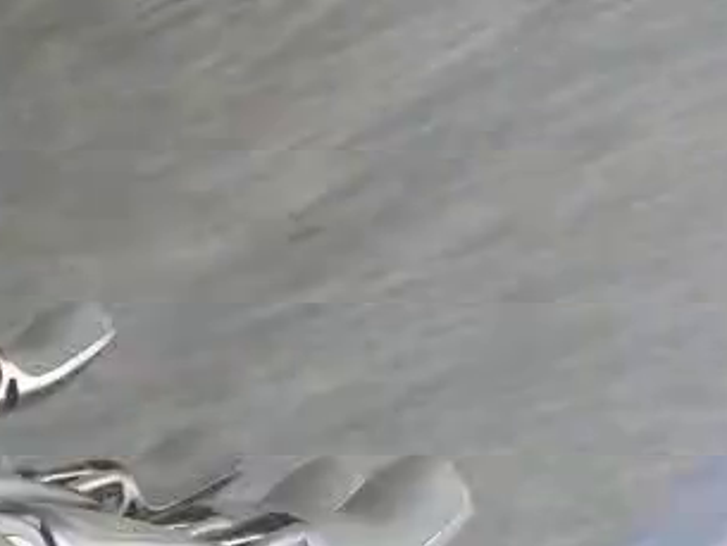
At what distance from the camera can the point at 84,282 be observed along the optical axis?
32.07 inches

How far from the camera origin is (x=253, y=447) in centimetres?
87.1

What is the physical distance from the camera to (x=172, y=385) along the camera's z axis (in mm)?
840

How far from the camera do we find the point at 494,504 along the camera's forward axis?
3.208 ft

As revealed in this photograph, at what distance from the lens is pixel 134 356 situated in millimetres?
828
